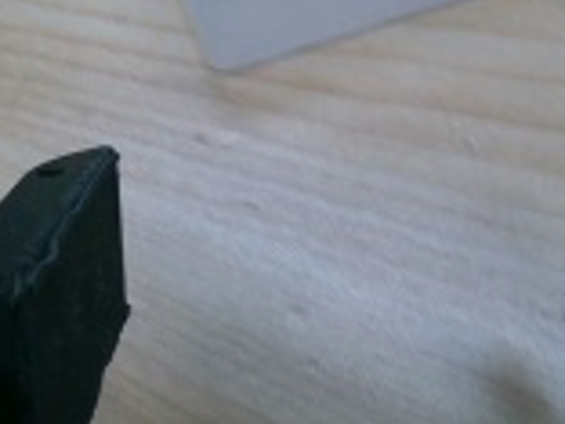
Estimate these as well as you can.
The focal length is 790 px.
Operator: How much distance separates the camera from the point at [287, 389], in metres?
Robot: 0.119 m
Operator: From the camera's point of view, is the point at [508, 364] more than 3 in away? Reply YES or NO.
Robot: YES
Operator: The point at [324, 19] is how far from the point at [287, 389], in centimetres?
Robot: 6.9 cm
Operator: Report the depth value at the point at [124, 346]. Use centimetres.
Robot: 12.4 cm
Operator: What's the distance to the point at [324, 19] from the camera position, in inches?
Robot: 5.8 in
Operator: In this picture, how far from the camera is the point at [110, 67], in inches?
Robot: 6.0 in
